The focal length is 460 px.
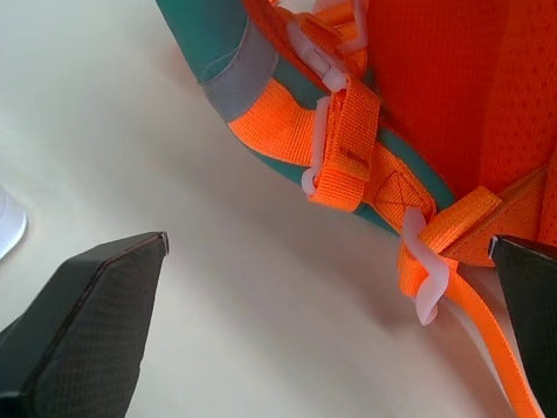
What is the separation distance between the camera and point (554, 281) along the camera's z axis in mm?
74

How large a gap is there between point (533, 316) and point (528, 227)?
0.169ft

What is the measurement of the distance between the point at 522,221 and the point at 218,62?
0.327 feet

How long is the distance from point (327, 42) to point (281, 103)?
0.113 ft

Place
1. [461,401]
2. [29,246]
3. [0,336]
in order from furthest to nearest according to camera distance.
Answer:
[29,246] → [461,401] → [0,336]

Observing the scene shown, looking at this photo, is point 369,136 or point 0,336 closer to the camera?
point 0,336

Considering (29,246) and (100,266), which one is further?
(29,246)

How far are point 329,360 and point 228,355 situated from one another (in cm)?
3.5

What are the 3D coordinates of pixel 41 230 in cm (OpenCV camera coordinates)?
(-10.2, 0.9, 20.3)

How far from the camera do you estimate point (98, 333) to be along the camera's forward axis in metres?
0.07

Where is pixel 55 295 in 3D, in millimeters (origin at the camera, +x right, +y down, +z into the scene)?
(-32, 13, 68)

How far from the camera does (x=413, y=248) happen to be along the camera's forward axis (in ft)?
0.44

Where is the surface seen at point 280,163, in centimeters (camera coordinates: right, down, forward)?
(0.1, -1.6, 15.9)

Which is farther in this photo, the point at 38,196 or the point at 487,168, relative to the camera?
the point at 38,196

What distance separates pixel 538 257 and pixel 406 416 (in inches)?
3.33

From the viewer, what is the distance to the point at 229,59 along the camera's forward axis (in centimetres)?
14.3

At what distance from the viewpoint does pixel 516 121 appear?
0.367 ft

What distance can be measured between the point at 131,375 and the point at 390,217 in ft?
0.32

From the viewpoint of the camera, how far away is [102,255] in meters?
0.08

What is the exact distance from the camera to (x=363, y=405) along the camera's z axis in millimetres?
146

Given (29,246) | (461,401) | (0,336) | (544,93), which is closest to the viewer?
(0,336)

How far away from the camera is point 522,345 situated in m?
0.09

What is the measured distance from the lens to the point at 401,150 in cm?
15.6
